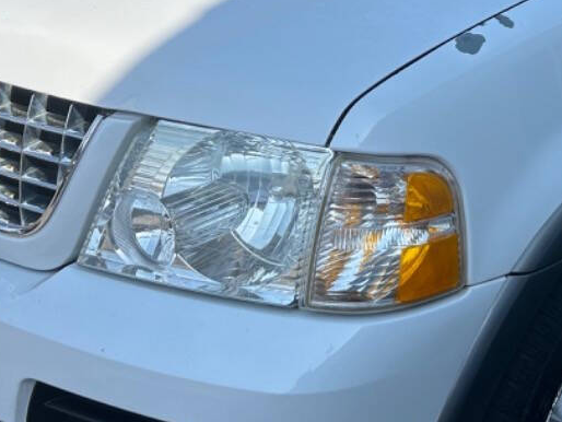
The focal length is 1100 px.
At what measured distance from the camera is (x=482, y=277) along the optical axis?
64.4 inches

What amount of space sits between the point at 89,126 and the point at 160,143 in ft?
0.40

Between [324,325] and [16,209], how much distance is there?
1.84 feet

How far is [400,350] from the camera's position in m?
1.56

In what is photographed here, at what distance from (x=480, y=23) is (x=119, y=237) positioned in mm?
658

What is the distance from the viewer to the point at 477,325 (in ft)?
5.36

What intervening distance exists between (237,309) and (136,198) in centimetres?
23

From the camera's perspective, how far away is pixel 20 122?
1.76m

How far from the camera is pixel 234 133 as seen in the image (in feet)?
5.23

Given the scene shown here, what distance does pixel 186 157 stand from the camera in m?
1.63

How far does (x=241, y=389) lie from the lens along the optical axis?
1.52m

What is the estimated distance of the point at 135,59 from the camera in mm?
1677

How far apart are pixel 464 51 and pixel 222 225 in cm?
45

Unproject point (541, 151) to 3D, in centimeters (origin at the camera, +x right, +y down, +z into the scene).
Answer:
(41, -9, 171)

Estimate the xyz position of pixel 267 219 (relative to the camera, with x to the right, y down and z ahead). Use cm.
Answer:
(-2, 1, 160)

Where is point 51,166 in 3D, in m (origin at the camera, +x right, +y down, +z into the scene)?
(-0.36, -0.07, 1.75)

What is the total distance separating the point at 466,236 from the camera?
161cm
